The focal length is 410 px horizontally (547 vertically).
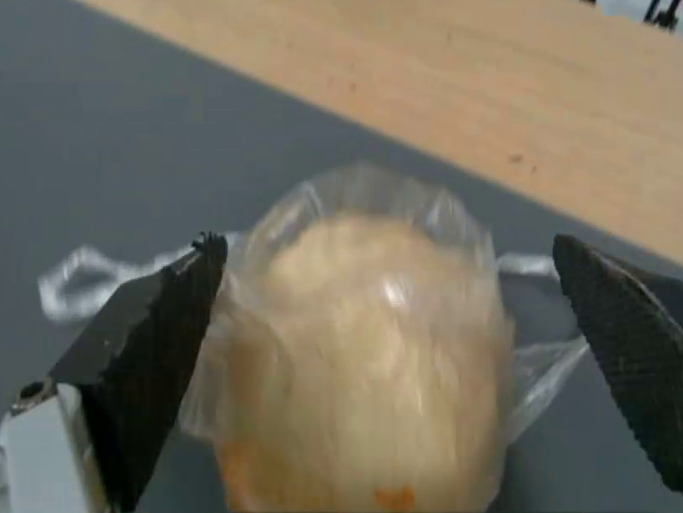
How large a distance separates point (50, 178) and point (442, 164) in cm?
17.5

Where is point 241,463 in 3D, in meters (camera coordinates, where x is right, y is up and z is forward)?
(-0.024, -0.038, 0.101)

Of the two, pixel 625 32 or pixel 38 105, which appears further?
pixel 625 32

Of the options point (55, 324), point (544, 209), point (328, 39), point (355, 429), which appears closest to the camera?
point (355, 429)

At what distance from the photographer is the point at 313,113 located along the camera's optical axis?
21.8cm

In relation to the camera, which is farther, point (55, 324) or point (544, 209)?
point (544, 209)

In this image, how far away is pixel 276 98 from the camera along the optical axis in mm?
221

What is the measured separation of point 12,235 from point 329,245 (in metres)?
0.124

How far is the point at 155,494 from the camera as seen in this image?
124 millimetres

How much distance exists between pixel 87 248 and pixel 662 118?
1.088ft

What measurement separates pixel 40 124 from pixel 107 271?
8.2 centimetres

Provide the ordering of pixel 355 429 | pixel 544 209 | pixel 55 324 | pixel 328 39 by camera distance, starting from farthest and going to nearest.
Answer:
pixel 328 39 > pixel 544 209 > pixel 55 324 > pixel 355 429

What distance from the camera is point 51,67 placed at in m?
0.216

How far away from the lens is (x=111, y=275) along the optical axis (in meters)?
0.152

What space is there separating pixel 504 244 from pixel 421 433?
10.4 centimetres

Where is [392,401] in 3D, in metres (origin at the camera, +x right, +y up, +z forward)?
(0.012, -0.026, 0.098)

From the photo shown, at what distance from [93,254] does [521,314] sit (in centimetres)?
16.4

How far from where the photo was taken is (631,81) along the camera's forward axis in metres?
0.280

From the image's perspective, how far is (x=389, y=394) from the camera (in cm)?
9.8

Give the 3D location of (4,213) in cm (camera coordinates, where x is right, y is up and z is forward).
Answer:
(-13.0, 1.3, 16.4)

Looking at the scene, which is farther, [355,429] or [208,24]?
[208,24]

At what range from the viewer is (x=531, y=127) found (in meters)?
0.236

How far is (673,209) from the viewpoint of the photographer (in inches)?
8.16
